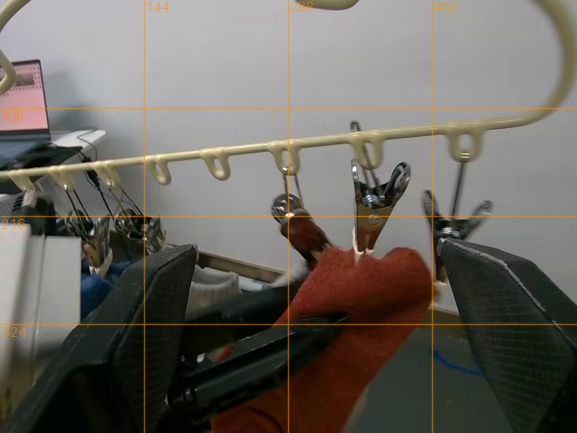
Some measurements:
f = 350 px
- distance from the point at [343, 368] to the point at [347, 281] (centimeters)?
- about 3.7 cm
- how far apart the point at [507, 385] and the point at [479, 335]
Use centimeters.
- about 1.2 cm
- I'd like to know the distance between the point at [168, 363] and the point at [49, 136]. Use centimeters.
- about 112.7 cm
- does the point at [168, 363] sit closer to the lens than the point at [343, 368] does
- yep
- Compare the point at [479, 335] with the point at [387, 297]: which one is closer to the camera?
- the point at [479, 335]
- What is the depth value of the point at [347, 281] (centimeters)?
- about 14.3 cm
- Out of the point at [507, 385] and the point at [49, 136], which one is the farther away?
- the point at [49, 136]
